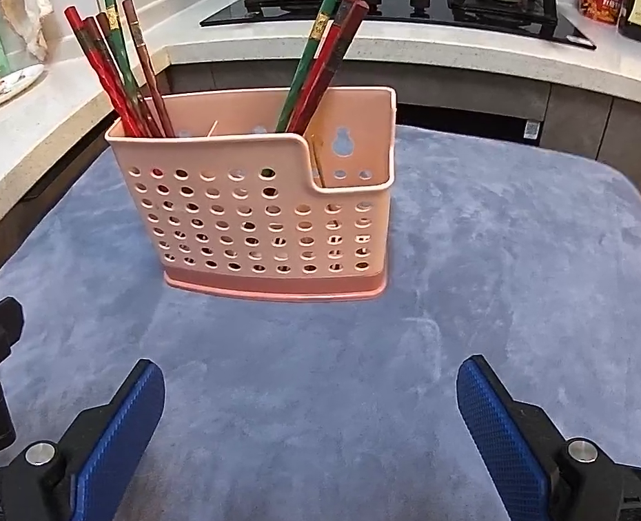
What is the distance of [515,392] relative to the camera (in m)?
0.26

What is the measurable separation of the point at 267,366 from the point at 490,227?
238mm

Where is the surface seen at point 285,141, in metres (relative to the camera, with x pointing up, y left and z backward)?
(0.065, 0.019, -0.228)

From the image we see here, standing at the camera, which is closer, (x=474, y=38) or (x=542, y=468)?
(x=542, y=468)

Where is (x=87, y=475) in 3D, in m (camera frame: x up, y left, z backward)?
(-0.039, 0.042, -0.062)

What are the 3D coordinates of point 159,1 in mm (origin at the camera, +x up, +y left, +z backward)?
(595, 368, -802)

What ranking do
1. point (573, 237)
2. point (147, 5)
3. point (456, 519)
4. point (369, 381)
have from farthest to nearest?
1. point (147, 5)
2. point (573, 237)
3. point (369, 381)
4. point (456, 519)

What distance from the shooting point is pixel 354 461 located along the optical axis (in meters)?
0.24

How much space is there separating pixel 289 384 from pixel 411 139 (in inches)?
13.08

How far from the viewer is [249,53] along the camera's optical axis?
2.165 feet

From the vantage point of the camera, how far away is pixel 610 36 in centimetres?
67.1

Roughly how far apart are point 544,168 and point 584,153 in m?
0.32

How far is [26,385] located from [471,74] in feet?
2.32

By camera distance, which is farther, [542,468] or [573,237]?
[573,237]

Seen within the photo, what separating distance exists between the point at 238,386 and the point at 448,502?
158 millimetres

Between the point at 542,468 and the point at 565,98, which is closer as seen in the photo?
the point at 542,468

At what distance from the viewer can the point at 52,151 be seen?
47.8 cm

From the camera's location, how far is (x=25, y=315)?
0.33 metres

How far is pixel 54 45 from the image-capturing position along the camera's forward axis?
0.70 meters

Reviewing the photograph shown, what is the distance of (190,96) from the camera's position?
279 mm

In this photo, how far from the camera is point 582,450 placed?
68mm

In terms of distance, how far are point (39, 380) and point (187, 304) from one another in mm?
144

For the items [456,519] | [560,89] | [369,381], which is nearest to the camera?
[456,519]
